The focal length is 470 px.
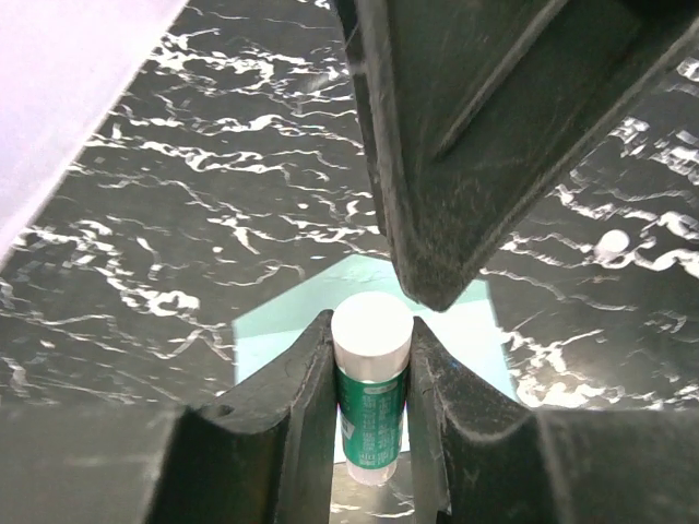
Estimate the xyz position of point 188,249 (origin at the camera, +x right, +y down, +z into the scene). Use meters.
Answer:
(-0.151, -0.012, 0.455)

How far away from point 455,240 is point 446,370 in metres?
0.029

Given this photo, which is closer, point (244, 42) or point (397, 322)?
point (397, 322)

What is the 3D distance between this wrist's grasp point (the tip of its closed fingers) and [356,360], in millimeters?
41

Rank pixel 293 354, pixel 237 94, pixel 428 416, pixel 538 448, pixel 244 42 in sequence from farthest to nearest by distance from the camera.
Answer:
pixel 244 42, pixel 237 94, pixel 293 354, pixel 428 416, pixel 538 448

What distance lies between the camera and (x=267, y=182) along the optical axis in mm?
484

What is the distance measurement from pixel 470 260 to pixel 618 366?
338 millimetres

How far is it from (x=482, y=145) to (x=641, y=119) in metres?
0.498

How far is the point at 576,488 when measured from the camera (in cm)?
3.0

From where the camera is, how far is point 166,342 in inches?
16.28

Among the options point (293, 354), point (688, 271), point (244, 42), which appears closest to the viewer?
point (293, 354)

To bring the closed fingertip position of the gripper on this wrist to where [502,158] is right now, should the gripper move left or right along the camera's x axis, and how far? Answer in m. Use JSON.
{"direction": "right", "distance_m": 0.025}

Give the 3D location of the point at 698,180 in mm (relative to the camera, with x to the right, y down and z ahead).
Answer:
(347, -81, 444)

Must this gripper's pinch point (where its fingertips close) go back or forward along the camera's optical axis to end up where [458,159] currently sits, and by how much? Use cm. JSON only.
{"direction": "back", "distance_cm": 5.0}

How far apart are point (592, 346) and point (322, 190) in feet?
0.935

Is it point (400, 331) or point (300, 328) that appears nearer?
point (400, 331)

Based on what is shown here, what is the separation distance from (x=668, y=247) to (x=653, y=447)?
47.2cm

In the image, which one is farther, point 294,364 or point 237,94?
point 237,94

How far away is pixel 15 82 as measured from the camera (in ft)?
1.494

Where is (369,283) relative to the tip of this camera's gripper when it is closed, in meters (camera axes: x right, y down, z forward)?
(0.010, -0.001, 0.245)

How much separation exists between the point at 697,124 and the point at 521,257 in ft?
0.859

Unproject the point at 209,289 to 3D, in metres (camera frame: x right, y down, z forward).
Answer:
(-0.126, 0.025, 0.433)

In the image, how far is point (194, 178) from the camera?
1.618 feet

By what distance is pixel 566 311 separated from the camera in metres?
0.395

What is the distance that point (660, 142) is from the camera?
46.9 cm

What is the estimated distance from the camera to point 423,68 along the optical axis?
0.093m

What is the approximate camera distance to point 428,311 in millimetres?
404
